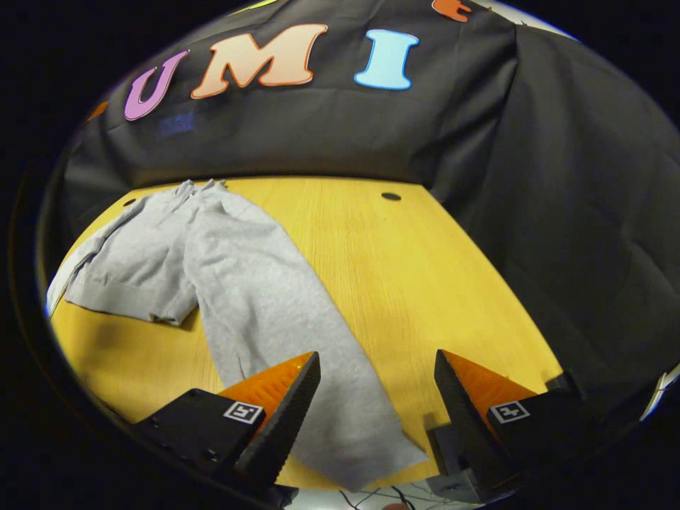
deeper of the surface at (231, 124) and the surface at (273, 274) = surface at (231, 124)
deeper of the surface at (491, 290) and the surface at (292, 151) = surface at (292, 151)
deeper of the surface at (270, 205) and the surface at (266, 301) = surface at (270, 205)
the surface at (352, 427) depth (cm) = 14.8
